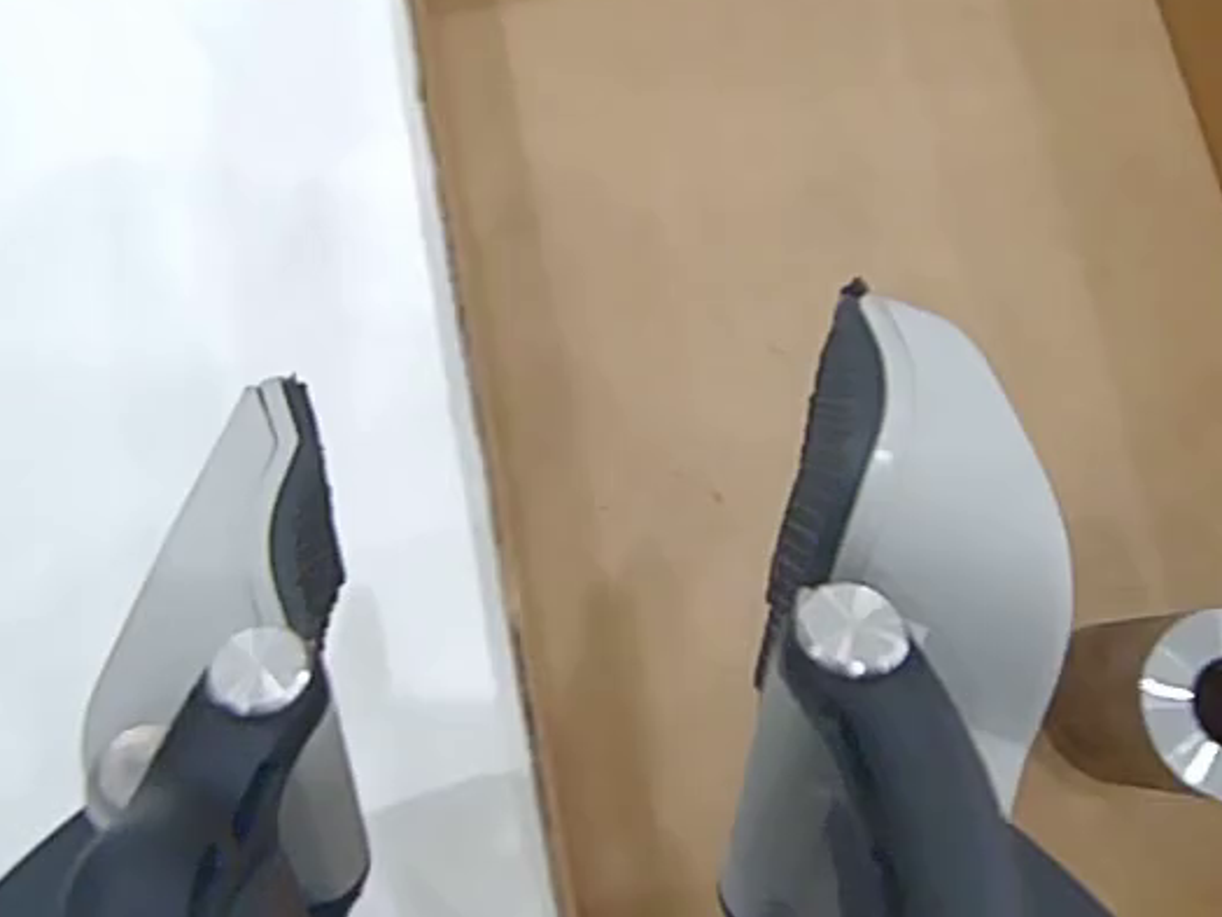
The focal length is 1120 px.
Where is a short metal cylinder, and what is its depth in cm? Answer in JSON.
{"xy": [1185, 701], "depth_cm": 21.5}
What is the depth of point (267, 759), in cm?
8.2
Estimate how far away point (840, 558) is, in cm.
9.8
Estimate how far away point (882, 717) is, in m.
0.082
